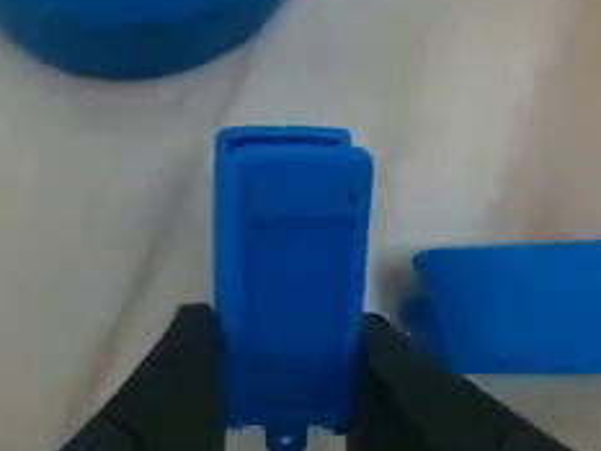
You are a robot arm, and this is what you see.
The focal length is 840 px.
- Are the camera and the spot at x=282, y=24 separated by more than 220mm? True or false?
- false
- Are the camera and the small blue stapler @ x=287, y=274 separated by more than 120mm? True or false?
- false
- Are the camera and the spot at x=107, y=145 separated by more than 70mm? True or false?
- true
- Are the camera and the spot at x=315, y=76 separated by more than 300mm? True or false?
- false
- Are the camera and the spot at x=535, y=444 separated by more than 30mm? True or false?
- true
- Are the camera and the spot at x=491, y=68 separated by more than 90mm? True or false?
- true
